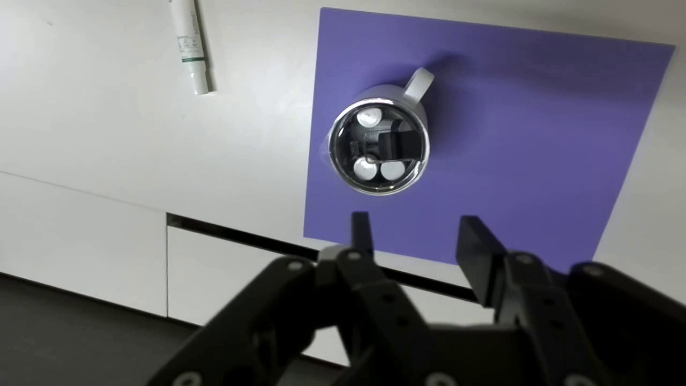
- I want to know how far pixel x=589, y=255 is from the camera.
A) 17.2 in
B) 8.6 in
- A) 17.2 in
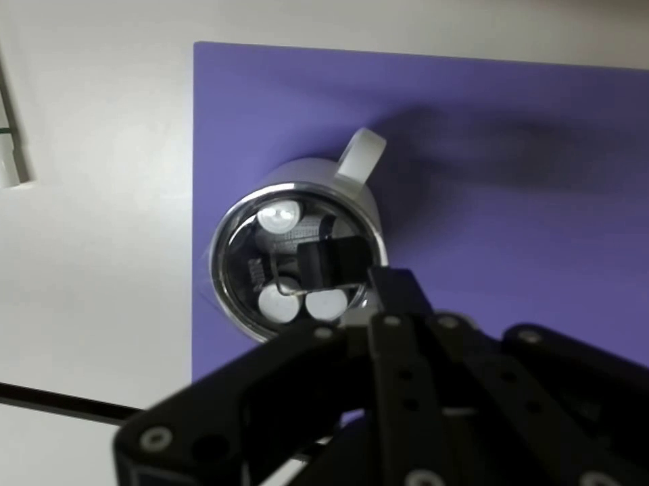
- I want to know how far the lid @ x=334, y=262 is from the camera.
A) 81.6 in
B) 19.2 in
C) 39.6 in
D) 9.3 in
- D) 9.3 in
